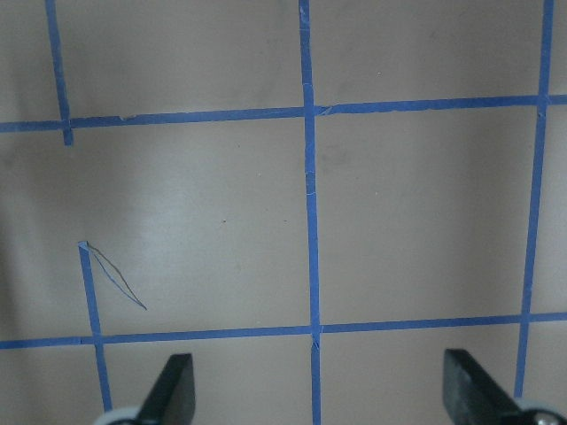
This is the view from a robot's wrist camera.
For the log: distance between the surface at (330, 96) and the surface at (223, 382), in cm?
Between the surface at (330, 96) and the surface at (223, 382), the distance is 34.3 centimetres.
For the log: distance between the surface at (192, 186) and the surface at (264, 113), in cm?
Between the surface at (192, 186) and the surface at (264, 113), the distance is 10.6 centimetres.
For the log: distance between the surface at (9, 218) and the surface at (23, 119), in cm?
Between the surface at (9, 218) and the surface at (23, 119), the distance is 10.7 centimetres.
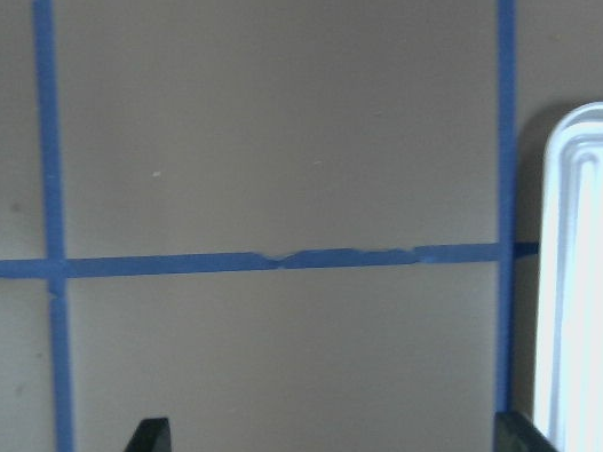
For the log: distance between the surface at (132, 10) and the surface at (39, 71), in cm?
Between the surface at (132, 10) and the surface at (39, 71), the distance is 5.6 centimetres.
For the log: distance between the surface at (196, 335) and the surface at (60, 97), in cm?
Between the surface at (196, 335) and the surface at (60, 97), the distance is 14.2 centimetres.
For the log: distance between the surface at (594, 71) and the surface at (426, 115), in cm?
Between the surface at (594, 71) and the surface at (426, 115), the distance is 9.4 centimetres.
